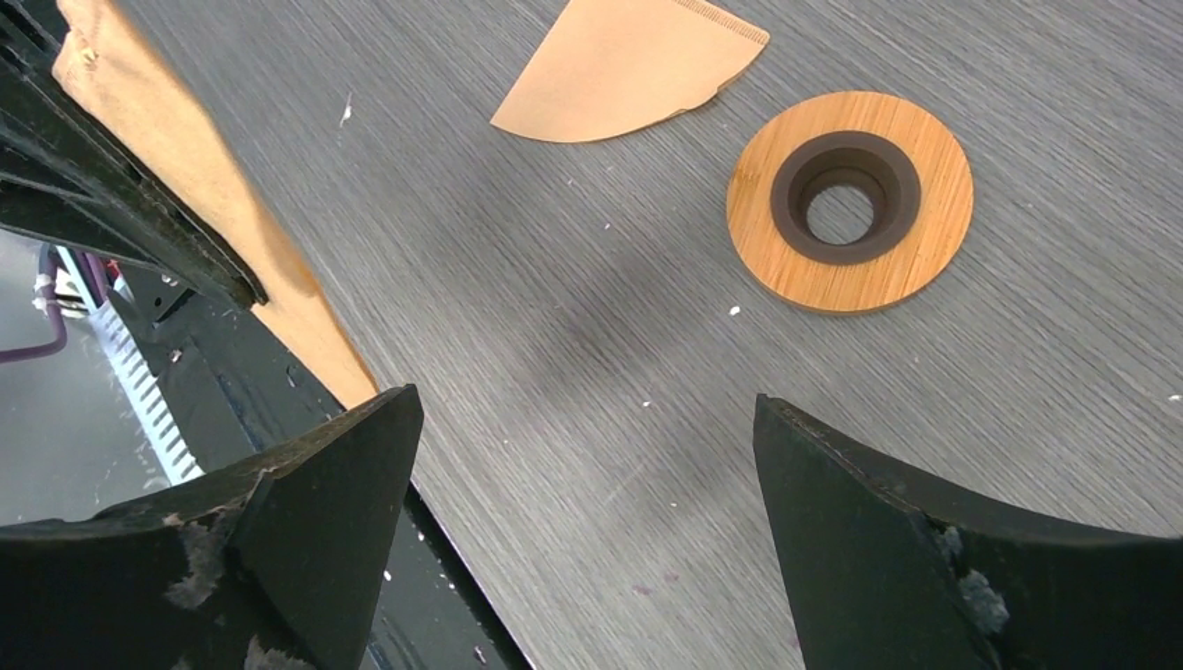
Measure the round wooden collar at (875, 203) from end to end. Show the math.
True size ≈ 9.9 cm
Edge pixels: (727, 203), (971, 203)
Size in the image = 971 - 727 = 244 px
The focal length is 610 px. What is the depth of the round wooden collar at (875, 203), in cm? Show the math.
Depth = focal length · true size / size in the image = 610 · 9.9 / 244 = 24.8 cm
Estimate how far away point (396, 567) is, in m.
0.327
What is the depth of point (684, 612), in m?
0.278
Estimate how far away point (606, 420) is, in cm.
30.3
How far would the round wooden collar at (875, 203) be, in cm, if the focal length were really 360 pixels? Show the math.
Depth = focal length · true size / size in the image = 360 · 9.9 / 244 = 14.6 cm
